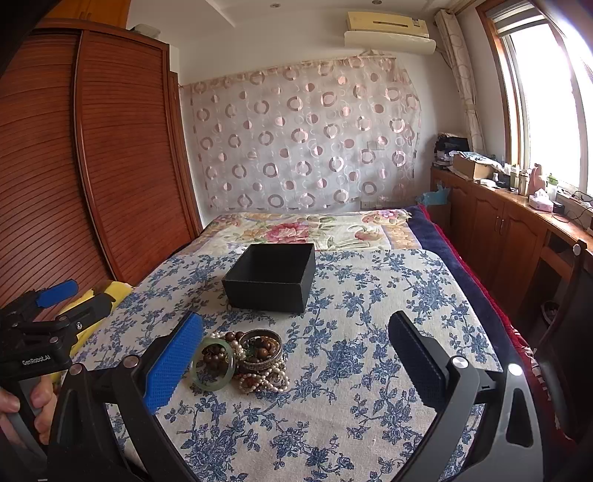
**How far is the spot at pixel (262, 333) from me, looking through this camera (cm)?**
28.2cm

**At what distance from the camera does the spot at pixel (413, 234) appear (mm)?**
1147mm

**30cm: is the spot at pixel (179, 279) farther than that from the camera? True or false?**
true

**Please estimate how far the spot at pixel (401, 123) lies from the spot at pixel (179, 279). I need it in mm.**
2190mm

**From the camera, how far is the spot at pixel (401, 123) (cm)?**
173.8cm

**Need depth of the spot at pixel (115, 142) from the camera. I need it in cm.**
74.6cm

